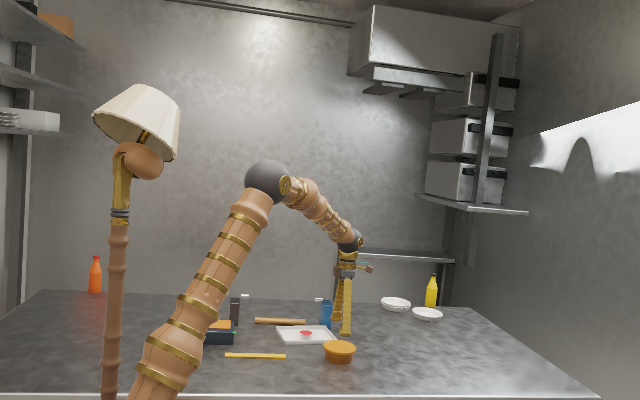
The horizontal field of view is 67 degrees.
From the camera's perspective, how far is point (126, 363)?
1.615 meters

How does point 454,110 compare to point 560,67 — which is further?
point 454,110

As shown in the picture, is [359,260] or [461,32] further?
[359,260]

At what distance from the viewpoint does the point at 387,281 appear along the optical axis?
15.850ft

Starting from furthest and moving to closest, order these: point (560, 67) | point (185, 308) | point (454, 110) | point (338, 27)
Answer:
point (338, 27), point (454, 110), point (560, 67), point (185, 308)

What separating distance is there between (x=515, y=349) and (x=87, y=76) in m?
3.895

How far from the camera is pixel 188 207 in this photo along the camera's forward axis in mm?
4420

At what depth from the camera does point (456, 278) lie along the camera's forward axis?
4.690m

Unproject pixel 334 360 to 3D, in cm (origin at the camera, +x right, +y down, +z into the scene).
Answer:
(5.3, 58.5, 176.9)

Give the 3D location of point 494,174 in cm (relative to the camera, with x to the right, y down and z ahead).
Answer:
(139.0, -20.3, 386.7)

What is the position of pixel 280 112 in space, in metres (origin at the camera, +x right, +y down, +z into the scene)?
(-0.364, -0.806, 4.472)

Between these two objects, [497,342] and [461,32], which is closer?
[497,342]

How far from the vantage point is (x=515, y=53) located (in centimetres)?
395.9

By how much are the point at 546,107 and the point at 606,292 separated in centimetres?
140.0

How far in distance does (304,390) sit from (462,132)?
285.3 centimetres

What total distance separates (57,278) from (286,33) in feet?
9.805

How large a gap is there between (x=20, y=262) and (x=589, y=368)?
4102mm

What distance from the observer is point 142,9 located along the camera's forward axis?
417.6 cm

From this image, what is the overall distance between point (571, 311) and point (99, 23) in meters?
4.256

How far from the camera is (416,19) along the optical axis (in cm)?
378.7

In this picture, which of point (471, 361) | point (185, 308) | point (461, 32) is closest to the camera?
point (185, 308)

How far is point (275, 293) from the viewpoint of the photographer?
464.6cm

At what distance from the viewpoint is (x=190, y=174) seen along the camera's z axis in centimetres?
439.2
